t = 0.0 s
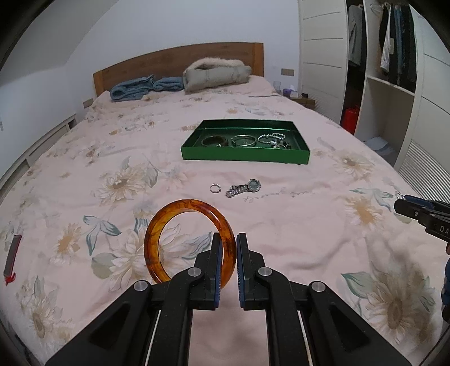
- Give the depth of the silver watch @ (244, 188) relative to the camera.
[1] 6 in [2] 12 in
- 2
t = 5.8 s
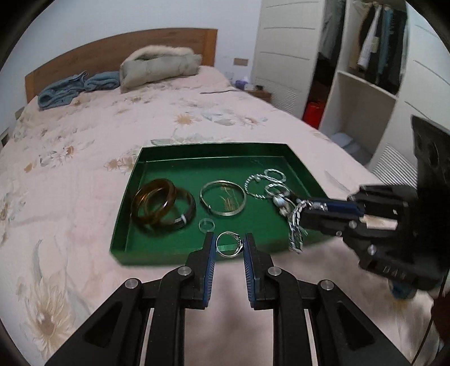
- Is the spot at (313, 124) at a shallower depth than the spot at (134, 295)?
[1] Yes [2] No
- 2
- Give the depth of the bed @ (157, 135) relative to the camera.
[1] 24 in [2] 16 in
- 2
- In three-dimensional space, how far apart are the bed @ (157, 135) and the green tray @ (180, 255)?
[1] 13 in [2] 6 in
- 1
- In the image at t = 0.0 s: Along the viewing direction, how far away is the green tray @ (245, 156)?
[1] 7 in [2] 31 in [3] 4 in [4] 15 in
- 4
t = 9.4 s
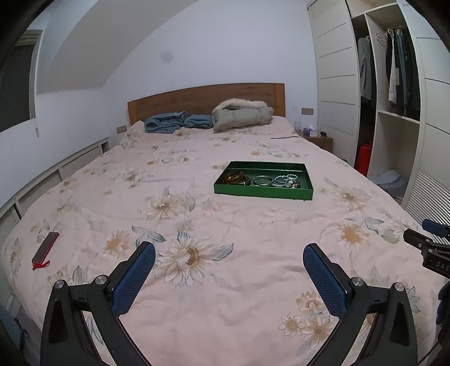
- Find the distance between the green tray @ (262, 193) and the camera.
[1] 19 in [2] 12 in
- 1
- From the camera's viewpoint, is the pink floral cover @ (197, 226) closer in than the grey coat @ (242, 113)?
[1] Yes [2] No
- 1
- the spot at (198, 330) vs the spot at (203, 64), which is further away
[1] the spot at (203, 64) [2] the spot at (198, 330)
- 1
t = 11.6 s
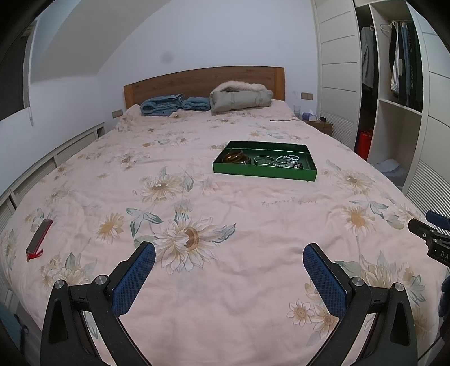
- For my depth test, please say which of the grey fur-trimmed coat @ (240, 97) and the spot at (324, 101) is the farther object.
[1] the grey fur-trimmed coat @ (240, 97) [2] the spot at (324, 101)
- 2
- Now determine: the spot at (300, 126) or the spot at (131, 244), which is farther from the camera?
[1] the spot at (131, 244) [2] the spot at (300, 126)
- 2
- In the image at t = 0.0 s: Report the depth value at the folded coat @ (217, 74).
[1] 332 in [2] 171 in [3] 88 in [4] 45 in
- 4
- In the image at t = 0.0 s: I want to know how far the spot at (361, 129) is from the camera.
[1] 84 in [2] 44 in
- 2
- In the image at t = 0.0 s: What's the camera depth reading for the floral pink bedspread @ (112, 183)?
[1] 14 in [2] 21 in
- 1
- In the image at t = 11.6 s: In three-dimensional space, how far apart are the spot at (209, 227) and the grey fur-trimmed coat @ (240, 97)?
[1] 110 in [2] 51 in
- 2
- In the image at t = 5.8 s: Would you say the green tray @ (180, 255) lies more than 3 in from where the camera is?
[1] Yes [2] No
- 1
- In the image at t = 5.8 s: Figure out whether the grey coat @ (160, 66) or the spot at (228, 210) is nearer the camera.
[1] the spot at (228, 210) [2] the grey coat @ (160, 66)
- 1
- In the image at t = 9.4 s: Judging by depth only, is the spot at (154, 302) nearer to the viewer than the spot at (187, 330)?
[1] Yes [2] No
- 2
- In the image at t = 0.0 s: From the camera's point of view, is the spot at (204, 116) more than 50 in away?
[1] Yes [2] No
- 2
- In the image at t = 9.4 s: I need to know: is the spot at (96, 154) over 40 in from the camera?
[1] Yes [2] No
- 1
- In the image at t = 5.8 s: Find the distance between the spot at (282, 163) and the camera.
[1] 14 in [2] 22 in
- 1
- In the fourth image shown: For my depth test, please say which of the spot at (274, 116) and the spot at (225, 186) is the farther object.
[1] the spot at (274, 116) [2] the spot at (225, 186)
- 1
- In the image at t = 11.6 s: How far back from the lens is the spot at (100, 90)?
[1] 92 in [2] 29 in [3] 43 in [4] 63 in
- 4
